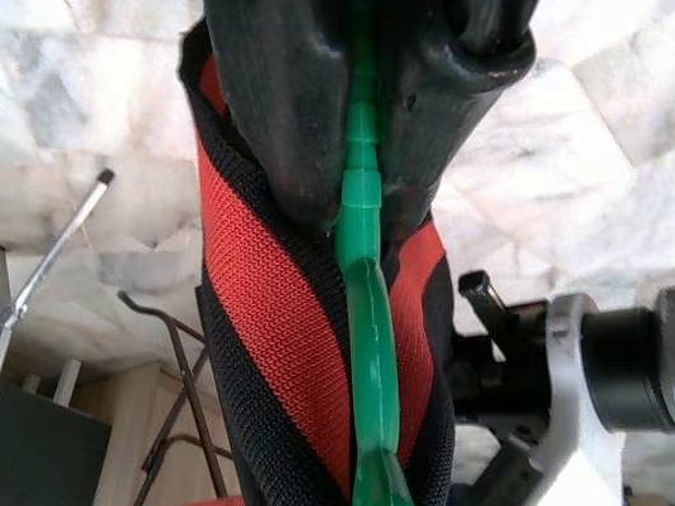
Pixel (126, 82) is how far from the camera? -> 91.4 cm
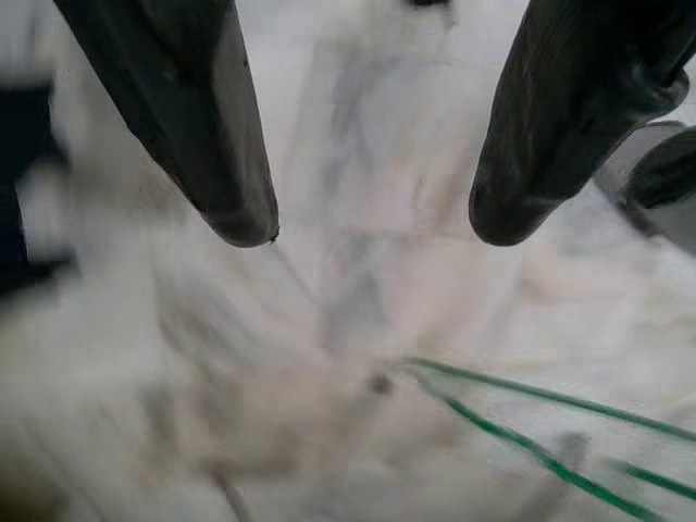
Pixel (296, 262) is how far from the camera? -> 75.0 cm
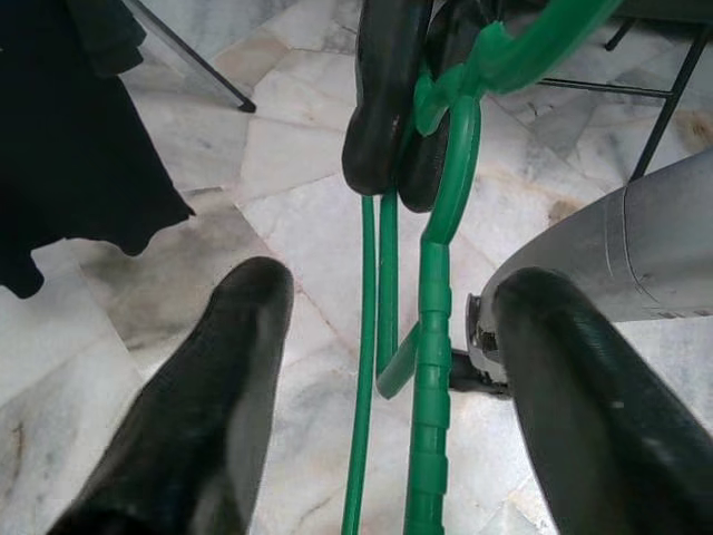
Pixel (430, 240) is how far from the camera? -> 9.7 cm
